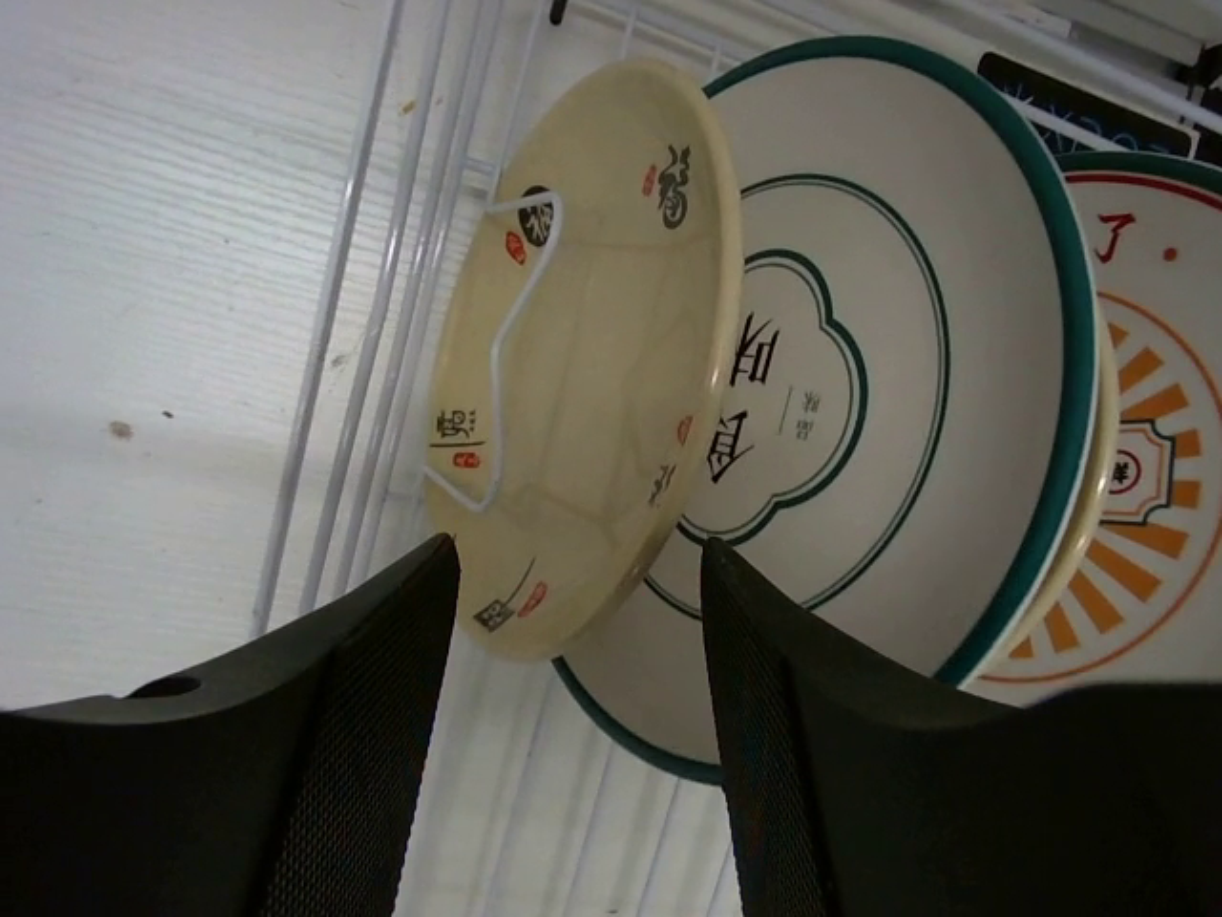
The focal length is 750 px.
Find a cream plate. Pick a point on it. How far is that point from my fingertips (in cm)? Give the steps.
Where the fingertips would meet: pixel (579, 553), depth ≈ 14.9 cm
Cream plate: pixel (604, 371), depth ≈ 19.1 cm
Ahead = object depth − fingertip depth = 19.1 − 14.9 = 4.2 cm
Right of the fingertips ≈ 0.4 cm
Down from the fingertips ≈ -4.2 cm
Total distance = √(ahead² + right² + down²) = √(4.2² + 0.4² + (-4.2)²) = 6.0 cm
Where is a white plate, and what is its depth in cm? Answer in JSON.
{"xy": [1135, 616], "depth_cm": 18.4}
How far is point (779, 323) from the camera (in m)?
0.188
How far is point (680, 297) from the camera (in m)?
0.163
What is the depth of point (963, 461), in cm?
14.7
